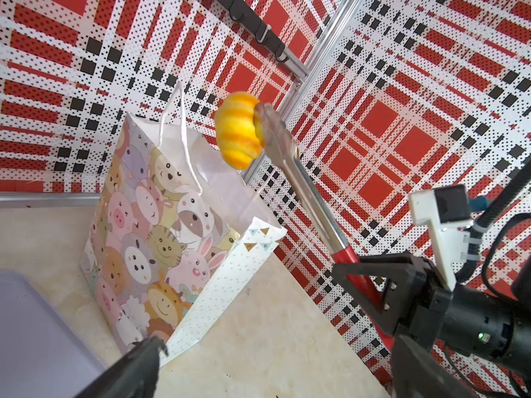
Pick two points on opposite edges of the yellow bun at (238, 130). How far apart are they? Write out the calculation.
Actual size ~ 4.9 cm
Opposite edges: (216, 132), (256, 129)
Size in the image = sqrt((256 - 216)**2 + (132 - 129)**2) = 40 px
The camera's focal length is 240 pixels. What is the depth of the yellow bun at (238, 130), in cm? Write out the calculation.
Distance = focal length * actual size / size in the image = 240 * 4.9 / 40 = 29.4 cm
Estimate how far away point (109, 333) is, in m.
0.358
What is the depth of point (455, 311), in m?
0.215
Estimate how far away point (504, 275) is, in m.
0.546
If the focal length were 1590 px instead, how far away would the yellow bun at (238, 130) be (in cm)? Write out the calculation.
Distance = focal length * actual size / size in the image = 1590 * 4.9 / 40 = 194.8 cm
